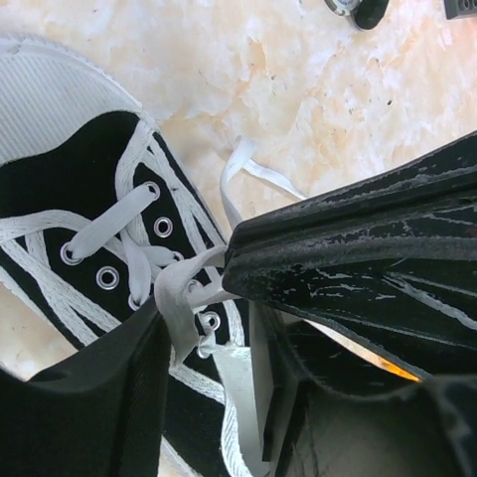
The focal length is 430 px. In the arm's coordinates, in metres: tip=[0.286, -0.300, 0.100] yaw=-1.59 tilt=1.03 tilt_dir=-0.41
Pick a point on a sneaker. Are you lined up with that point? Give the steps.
Sneaker: at (67, 196)
Going straight down, the gripper lands at: (215, 294)
Offset right in the picture ≈ -0.041 m
Offset up in the picture ≈ 0.035 m
Picture right, in the arm's axes = (cos(yaw), sin(yaw)) = (cos(-1.59), sin(-1.59)) = (-0.019, -1.000)
Picture up, in the arm's axes = (-sin(yaw), cos(yaw)) = (1.000, -0.019)
Move = offset right × picture right + offset up × picture up = -0.041 × (-0.019, -1.000) + 0.035 × (1.000, -0.019) = (0.036, 0.040) m
Goal = tip + move = (0.286, -0.300) + (0.036, 0.040) = (0.322, -0.260) m
Length of the move = √(0.036² + 0.040²) = 0.054 m
Lined up (within 0.02 m)? 0.054 ≥ 0.02, so no
